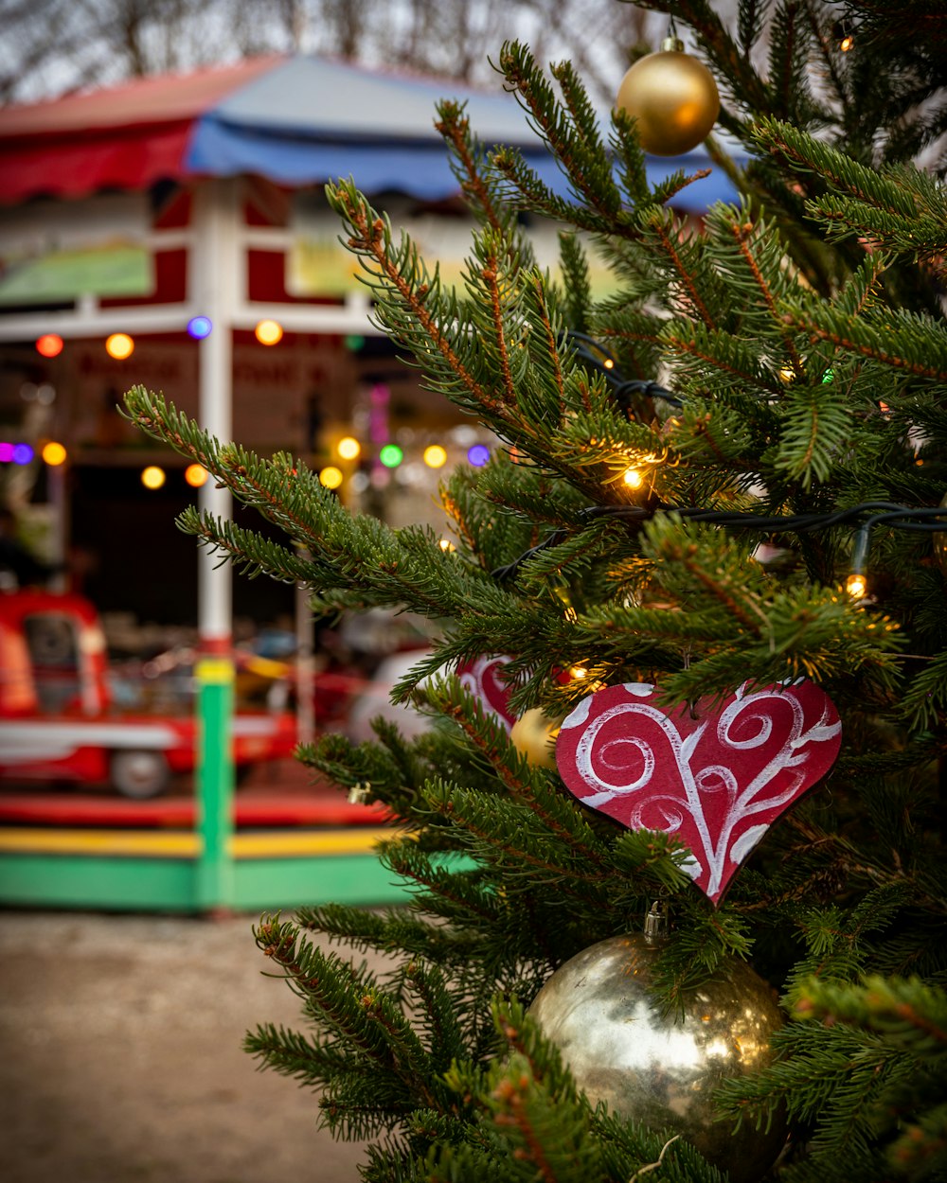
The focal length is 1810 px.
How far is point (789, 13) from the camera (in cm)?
94.4
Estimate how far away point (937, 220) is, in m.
0.865
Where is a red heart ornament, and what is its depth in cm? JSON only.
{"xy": [700, 765], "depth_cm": 87.8}
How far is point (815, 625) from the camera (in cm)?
82.2
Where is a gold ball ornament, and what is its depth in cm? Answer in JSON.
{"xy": [670, 99], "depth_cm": 94.9}
